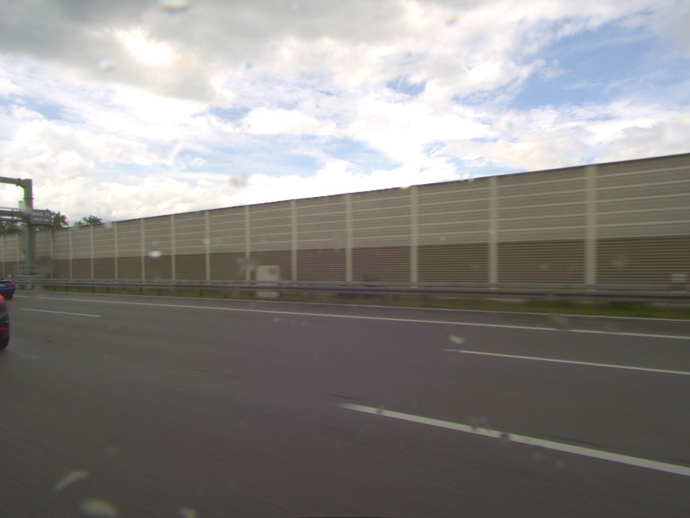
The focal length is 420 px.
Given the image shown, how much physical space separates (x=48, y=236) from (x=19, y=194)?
6.83 metres

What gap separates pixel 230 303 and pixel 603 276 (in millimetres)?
16240

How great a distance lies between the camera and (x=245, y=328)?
36.4 feet

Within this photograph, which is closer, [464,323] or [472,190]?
[464,323]

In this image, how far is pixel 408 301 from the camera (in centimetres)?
1907

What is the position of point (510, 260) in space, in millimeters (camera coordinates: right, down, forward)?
(7664, 61, 19723)

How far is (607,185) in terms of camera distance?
17856mm

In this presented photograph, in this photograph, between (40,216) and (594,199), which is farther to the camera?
(40,216)

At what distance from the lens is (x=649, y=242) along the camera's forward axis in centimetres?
1697

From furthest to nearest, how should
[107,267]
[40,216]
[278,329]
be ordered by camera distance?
1. [40,216]
2. [107,267]
3. [278,329]

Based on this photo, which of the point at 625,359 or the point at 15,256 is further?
the point at 15,256

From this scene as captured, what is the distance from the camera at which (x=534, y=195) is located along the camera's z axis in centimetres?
1931

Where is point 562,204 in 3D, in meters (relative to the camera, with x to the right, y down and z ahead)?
(9.57, -2.29, 18.72)

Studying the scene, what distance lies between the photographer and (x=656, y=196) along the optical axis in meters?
17.0

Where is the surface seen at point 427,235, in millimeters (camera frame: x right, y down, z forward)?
(4270, -1150, 21981)

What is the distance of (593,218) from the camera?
1802 centimetres

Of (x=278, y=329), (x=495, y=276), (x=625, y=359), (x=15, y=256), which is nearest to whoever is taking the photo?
(x=625, y=359)

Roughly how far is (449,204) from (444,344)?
1380 centimetres

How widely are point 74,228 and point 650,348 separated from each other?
153 feet

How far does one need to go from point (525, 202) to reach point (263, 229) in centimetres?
1605

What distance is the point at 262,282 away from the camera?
22103 millimetres

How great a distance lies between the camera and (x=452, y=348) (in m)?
8.20

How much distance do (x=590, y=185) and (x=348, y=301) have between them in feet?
39.3
